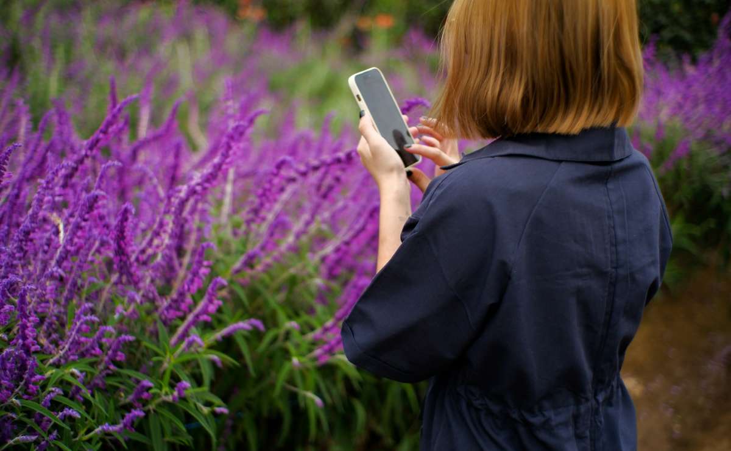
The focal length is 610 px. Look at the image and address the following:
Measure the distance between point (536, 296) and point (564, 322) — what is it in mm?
90

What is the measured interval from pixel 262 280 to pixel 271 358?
0.34 metres

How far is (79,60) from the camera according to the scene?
4.58 m

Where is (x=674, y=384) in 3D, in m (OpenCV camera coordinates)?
(1.66, 0.85, 3.25)

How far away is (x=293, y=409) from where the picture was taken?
8.88 feet

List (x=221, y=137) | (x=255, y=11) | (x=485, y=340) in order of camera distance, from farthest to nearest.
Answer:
(x=255, y=11), (x=221, y=137), (x=485, y=340)

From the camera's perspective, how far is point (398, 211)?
161cm

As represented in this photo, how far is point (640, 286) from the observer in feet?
4.66

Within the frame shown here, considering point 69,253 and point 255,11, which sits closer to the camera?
point 69,253

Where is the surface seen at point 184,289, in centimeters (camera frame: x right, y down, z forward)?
(-57, 20, 191)

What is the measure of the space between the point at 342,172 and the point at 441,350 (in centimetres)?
132

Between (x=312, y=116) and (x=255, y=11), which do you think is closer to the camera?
(x=312, y=116)

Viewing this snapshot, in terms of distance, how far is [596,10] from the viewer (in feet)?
4.14

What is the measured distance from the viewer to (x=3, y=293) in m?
1.46

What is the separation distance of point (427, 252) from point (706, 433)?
2.61 m

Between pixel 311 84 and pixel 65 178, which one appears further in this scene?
pixel 311 84

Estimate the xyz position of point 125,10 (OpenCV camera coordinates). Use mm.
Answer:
(-2502, -2242, 6316)

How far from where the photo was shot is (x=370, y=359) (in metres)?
1.39

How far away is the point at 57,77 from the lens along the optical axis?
13.6ft

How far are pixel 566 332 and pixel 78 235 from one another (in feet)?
4.62

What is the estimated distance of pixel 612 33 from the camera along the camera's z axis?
1.28 meters

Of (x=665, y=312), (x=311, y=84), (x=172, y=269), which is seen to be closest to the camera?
(x=172, y=269)

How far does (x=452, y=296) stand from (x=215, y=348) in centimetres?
137
